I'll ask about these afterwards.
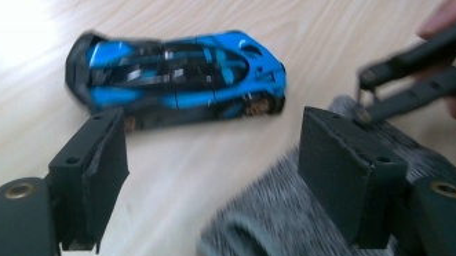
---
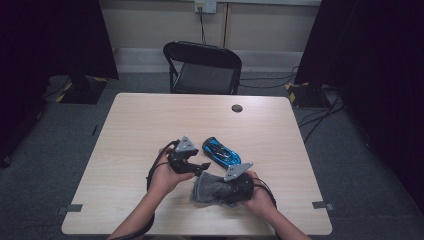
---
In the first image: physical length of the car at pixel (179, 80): 14.6 cm
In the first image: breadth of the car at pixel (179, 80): 6.0 cm
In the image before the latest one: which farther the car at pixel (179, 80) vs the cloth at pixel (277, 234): the car
